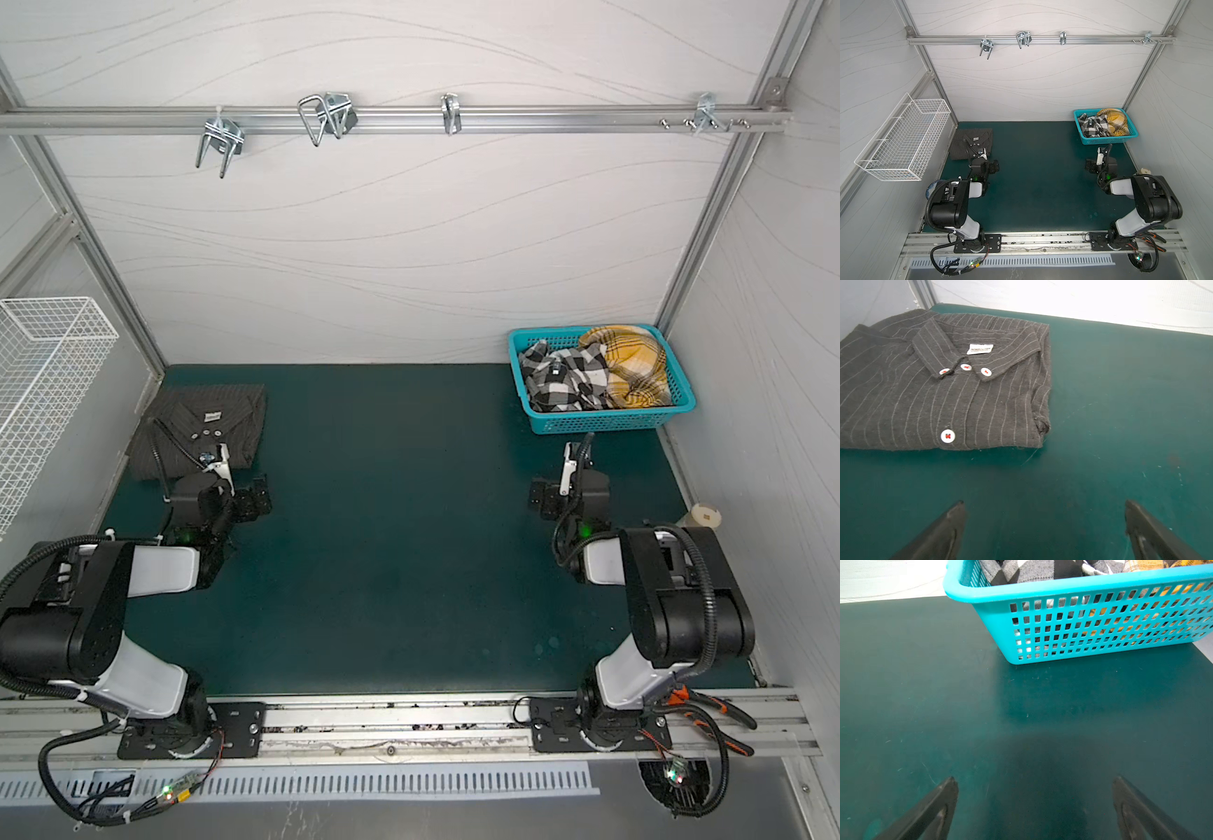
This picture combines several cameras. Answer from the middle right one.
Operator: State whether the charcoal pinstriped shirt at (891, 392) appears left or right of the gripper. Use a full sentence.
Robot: In the photo, the charcoal pinstriped shirt at (891, 392) is found to the left of the gripper.
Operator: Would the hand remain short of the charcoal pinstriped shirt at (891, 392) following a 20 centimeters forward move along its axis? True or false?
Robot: False.
